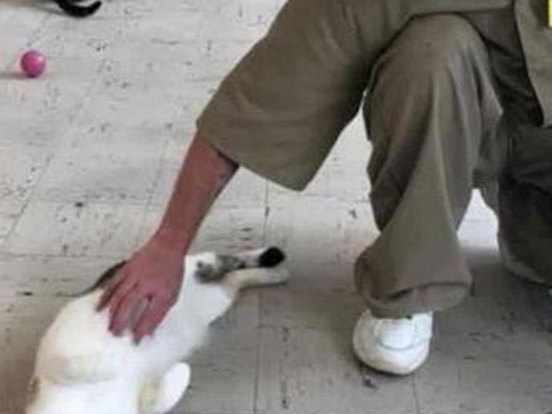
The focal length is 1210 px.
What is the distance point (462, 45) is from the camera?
1.53 metres

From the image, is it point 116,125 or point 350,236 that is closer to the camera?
point 350,236

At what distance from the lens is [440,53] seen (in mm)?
1519

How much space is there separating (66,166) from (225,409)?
85 cm

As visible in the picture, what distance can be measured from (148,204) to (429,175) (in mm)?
714

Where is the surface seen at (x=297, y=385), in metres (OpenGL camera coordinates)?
(0.03, -0.24, -1.62)

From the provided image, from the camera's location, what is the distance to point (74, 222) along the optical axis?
2.05 metres

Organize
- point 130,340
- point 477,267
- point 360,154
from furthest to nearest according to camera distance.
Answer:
point 360,154 > point 477,267 > point 130,340

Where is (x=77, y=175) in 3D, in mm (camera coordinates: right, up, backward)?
(-364, 58, -2238)

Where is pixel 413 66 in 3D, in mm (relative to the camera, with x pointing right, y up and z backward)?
(174, 178, -1522)

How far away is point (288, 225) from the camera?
6.79 ft

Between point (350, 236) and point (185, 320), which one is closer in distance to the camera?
point (185, 320)

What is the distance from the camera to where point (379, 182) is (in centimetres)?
161

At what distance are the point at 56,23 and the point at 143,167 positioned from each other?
102 centimetres

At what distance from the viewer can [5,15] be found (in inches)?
126

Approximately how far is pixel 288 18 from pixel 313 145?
17 cm

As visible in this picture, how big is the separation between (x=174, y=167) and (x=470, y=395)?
2.87 ft

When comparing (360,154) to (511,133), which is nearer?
(511,133)

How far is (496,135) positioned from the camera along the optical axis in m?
1.66

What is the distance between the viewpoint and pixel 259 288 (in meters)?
1.88

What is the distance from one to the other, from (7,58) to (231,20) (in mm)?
644

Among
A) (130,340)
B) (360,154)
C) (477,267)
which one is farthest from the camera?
(360,154)

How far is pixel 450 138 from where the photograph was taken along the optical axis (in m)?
1.54
